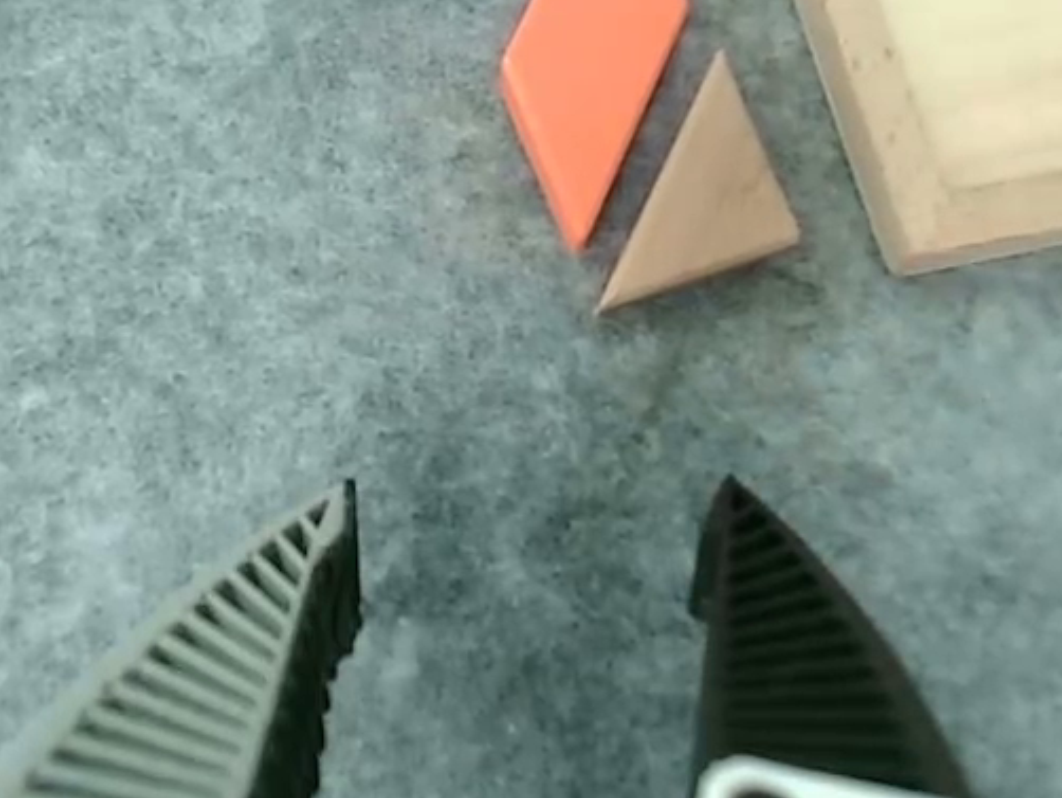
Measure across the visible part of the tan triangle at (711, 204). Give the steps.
Real size ≈ 2.2 cm
Endpoints: (659, 180), (795, 244)
Apparent size = √((795 - 659)² + (244 - 180)²) = 150 px
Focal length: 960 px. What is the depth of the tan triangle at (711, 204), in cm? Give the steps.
Depth = focal length · real size / apparent size = 960 · 2.2 / 150 = 14.1 cm
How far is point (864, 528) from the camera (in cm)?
13.7
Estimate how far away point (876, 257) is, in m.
0.151
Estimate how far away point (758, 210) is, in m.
0.142
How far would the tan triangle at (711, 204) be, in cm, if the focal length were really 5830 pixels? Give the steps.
Depth = focal length · real size / apparent size = 5830 · 2.2 / 150 = 85.5 cm
